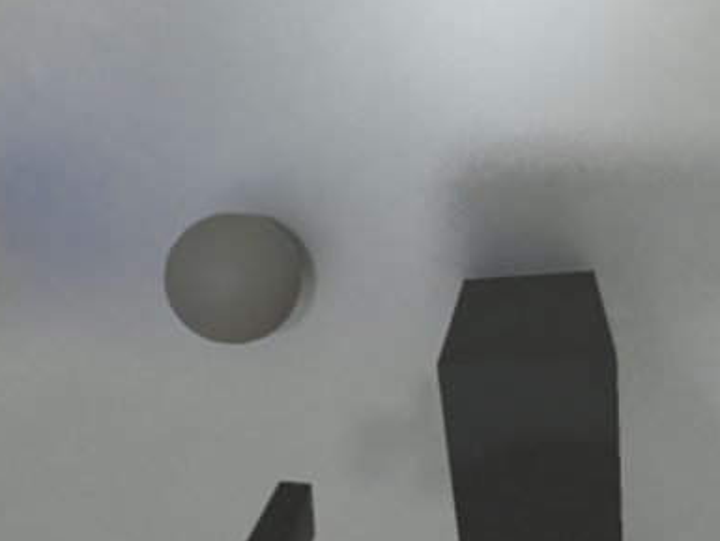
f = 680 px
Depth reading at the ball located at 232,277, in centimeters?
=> 20.5 cm
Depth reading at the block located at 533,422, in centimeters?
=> 16.4 cm
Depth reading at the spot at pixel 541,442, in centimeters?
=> 16.6 cm
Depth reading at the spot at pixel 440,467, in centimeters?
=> 25.4 cm
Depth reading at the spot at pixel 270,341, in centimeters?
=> 25.6 cm
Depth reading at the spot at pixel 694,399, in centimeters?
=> 22.2 cm
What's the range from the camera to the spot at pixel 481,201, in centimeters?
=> 22.1 cm
